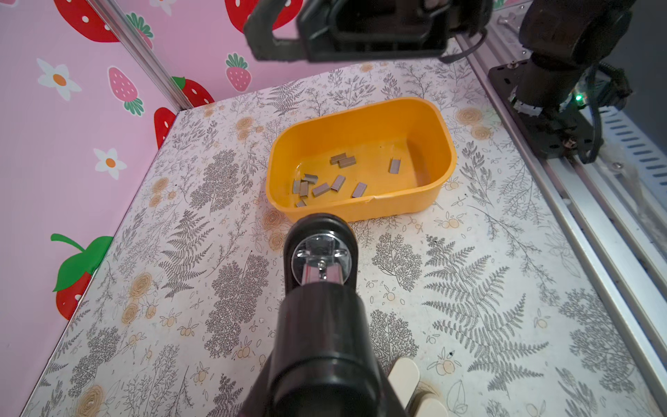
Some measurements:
Taking depth into account, what's the distance between the surface at <273, 125> and the surface at <189, 276>?
(A) 0.500 m
(B) 0.772 m
(C) 1.191 m
(D) 0.324 m
D
What depth would a depth sensor at the camera report for the surface at <189, 276>?
(A) 0.365 m
(B) 0.541 m
A
How far away does the surface at <593, 278> sit from the point where this was shot?
(A) 0.576 m
(B) 0.240 m
(C) 0.372 m
(D) 0.155 m
B
